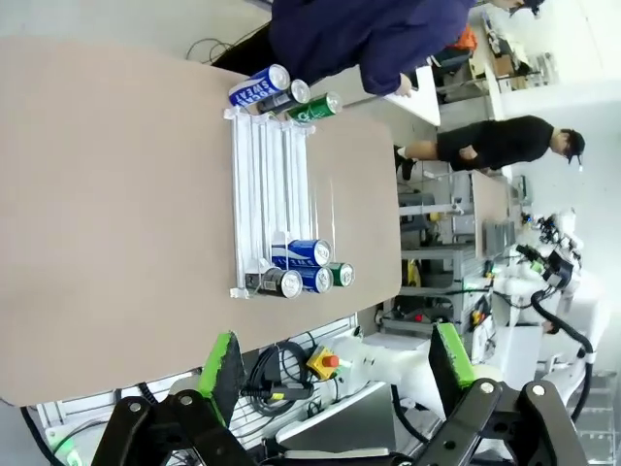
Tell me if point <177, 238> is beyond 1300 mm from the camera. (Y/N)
N.

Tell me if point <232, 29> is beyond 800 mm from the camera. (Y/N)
Y.

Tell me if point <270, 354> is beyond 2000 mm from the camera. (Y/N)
N.

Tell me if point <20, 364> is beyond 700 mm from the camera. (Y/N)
N.

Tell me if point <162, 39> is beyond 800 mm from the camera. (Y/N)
Y.

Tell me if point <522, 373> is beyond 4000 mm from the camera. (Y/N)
N.

